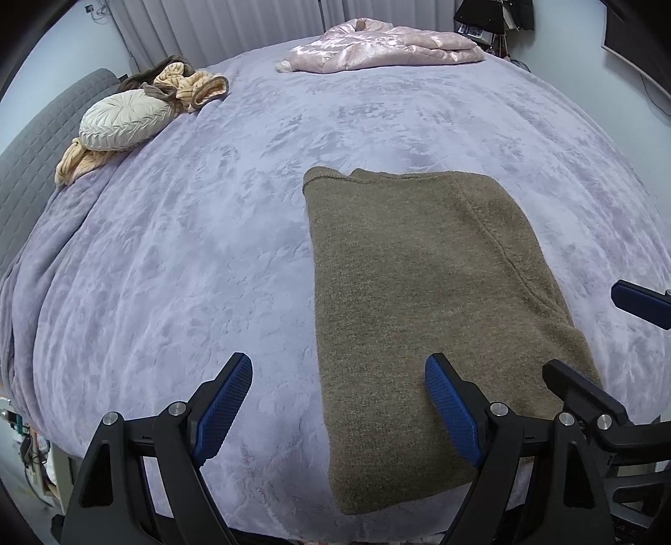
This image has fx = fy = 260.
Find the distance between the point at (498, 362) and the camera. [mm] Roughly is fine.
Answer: Measured from the camera, the point at (498, 362) is 133 millimetres away.
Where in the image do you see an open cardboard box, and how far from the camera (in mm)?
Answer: I can't answer that: there isn't an open cardboard box in the photo.
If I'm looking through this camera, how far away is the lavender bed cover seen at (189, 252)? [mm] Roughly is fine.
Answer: From the lens, the lavender bed cover seen at (189, 252) is about 275 millimetres away.
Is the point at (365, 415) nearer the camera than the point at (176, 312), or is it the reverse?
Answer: Comparing the point at (365, 415) and the point at (176, 312), the smaller distance from the camera belongs to the point at (365, 415).
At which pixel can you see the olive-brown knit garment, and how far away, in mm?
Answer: (420, 302), 161 millimetres
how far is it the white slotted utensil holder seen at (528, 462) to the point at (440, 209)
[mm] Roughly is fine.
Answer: This image doesn't seem to have a white slotted utensil holder in it.
